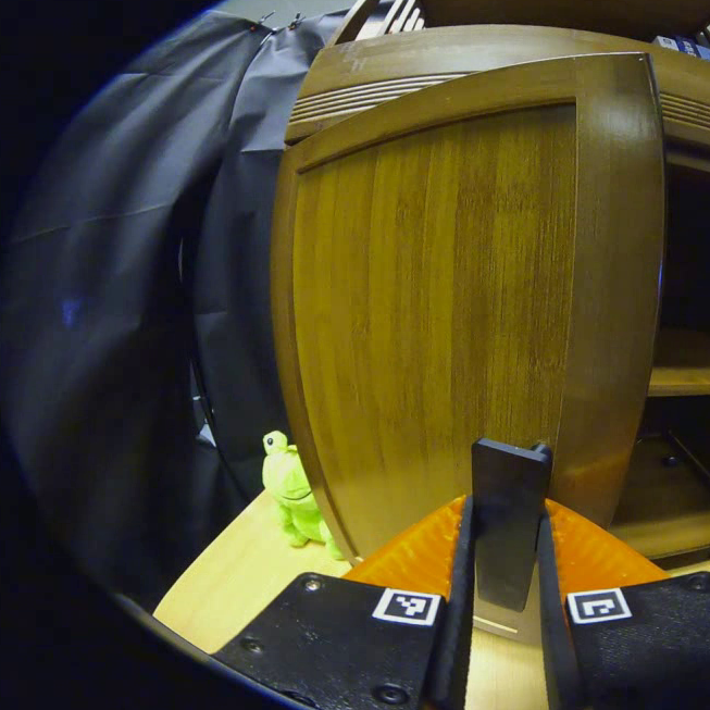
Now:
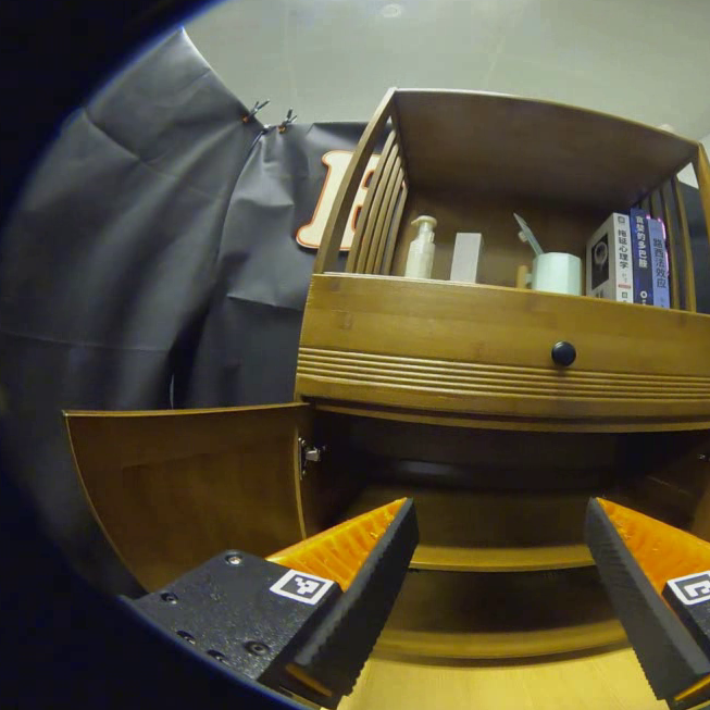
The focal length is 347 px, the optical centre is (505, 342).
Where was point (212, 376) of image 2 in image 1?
[224, 225]
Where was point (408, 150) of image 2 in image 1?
out of view
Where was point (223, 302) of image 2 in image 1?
[236, 157]
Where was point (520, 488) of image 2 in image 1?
hidden
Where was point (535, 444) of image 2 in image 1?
hidden
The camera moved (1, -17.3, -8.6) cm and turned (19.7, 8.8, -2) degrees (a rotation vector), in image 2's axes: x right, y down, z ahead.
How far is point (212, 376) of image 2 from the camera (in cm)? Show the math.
Match in image 1: (224, 225)
Lens distortion: too large to triangulate
Estimated depth ≈ 51.4 cm
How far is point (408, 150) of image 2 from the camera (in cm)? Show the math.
Match in image 1: out of view, so can't triangulate
Estimated depth ≈ 60.4 cm
